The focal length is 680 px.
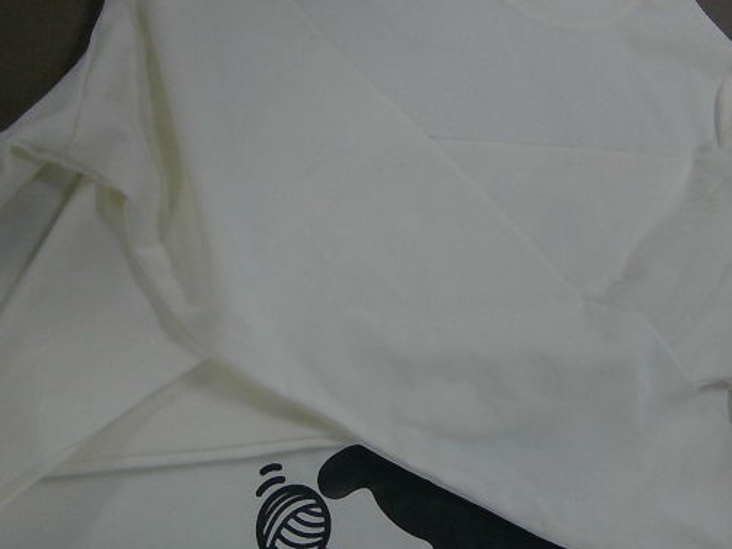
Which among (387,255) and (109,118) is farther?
(387,255)

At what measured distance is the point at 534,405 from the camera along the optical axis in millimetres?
330

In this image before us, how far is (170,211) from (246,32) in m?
0.086

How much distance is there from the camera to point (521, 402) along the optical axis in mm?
326

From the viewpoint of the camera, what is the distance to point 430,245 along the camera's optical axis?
1.038 feet

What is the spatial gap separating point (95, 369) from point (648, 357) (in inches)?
11.37

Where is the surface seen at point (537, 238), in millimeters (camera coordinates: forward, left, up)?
(355, -90, 19)

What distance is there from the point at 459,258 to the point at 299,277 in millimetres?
86

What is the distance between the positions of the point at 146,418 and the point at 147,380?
0.013m

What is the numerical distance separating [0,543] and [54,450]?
32 mm

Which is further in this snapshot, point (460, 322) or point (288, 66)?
point (460, 322)

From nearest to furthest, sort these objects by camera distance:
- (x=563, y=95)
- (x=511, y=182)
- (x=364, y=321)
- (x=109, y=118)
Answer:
(x=109, y=118), (x=364, y=321), (x=511, y=182), (x=563, y=95)

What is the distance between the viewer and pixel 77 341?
0.762 feet

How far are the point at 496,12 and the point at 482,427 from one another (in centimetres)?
21.7

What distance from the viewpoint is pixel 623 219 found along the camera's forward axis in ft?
1.291

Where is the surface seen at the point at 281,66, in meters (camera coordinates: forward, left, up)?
(0.290, 0.036, 0.088)

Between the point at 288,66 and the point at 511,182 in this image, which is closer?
the point at 288,66

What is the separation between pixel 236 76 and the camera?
0.914ft

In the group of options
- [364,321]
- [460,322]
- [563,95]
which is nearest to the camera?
[364,321]

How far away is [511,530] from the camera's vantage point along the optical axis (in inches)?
12.46

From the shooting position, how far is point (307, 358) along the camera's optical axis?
27.4 cm

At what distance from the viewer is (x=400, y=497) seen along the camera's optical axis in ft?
0.952

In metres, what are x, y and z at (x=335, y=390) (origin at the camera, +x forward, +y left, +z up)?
(0.277, 0.013, -0.048)
